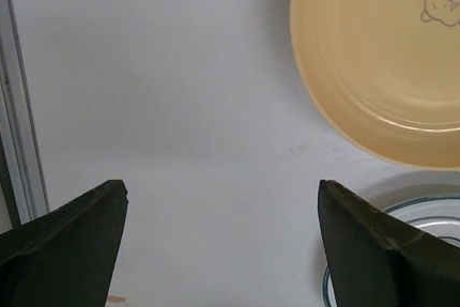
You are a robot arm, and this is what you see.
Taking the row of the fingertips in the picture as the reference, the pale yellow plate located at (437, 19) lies above it.
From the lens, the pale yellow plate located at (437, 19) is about 24.3 cm away.
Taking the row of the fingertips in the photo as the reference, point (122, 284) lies below it.
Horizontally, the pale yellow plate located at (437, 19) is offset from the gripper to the right.
